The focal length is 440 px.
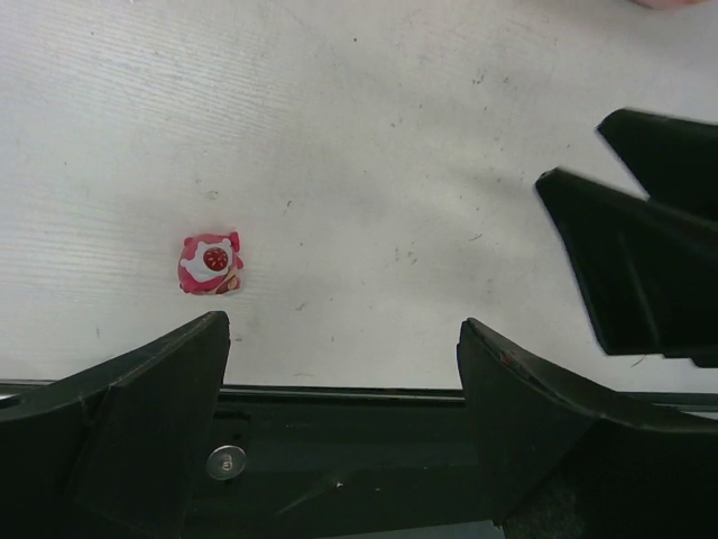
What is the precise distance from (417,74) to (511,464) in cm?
29.7

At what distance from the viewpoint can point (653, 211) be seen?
159mm

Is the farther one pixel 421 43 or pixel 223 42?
pixel 421 43

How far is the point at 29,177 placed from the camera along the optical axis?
25.4 cm

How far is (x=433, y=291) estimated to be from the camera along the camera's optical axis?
37.7 cm

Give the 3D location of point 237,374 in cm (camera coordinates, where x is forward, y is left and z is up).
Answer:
(33.1, 9.0, -7.5)

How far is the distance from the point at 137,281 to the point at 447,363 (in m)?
0.265

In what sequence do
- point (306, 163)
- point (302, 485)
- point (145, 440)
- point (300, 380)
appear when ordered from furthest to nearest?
point (302, 485)
point (300, 380)
point (306, 163)
point (145, 440)

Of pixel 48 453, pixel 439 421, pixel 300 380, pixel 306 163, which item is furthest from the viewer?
pixel 439 421

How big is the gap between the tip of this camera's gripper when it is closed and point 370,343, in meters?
0.222

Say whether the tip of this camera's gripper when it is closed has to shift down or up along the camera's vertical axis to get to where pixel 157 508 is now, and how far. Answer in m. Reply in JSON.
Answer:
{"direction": "down", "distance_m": 0.035}

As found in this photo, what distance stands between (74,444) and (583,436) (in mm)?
79

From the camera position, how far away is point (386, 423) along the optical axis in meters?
0.394

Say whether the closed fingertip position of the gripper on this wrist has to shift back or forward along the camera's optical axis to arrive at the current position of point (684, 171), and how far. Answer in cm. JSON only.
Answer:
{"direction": "forward", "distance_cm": 5.4}

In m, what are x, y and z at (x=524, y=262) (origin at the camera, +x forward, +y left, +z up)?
(0.406, -0.155, 0.011)

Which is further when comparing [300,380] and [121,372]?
[300,380]

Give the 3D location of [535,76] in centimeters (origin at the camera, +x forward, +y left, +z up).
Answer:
(36.2, -14.8, 16.4)

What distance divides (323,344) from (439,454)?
0.176 meters

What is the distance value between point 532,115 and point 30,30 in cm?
35.2

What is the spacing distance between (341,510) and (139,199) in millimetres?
313

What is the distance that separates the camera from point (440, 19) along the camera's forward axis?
12.62 inches

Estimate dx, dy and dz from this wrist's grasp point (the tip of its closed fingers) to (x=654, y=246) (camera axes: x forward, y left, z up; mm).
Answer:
(11, -115, 27)

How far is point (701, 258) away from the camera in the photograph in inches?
5.93

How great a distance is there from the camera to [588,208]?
0.175 metres

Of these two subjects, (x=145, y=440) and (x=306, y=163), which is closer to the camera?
(x=145, y=440)

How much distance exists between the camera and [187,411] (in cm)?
11.3

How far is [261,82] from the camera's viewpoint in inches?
11.31
